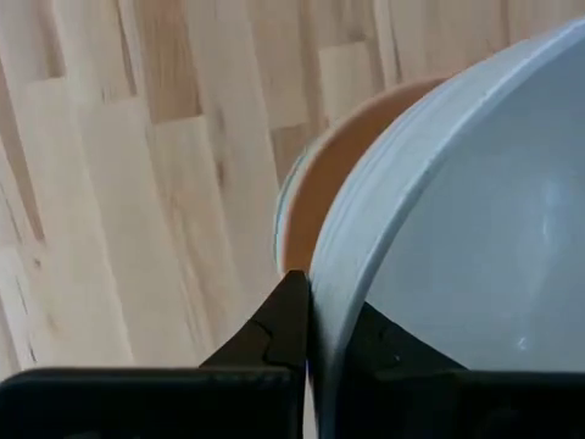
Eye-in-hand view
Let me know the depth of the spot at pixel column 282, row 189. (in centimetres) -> Roughly 29.1 cm from the viewpoint.
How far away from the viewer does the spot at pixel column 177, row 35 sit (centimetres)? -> 27.8 cm, roughly.
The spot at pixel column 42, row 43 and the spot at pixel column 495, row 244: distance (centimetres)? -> ~31.3 cm
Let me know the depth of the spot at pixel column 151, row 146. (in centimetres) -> Roughly 28.5 cm from the viewpoint.
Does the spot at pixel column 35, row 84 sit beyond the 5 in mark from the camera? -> Yes
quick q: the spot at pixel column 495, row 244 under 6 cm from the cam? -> No
